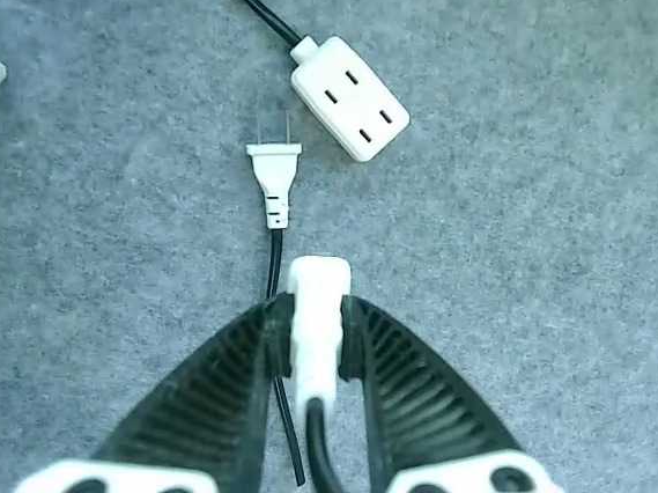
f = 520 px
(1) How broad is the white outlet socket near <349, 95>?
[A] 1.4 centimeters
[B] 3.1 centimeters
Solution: B
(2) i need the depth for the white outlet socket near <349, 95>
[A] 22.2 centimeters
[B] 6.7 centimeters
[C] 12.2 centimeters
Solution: A
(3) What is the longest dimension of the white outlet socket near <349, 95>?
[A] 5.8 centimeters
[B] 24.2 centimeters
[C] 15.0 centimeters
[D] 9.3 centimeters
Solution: A
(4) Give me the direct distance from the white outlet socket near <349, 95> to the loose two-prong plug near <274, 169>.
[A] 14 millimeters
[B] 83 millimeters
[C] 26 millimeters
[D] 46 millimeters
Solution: D
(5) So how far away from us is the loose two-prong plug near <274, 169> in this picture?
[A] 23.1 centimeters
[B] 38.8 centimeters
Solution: A
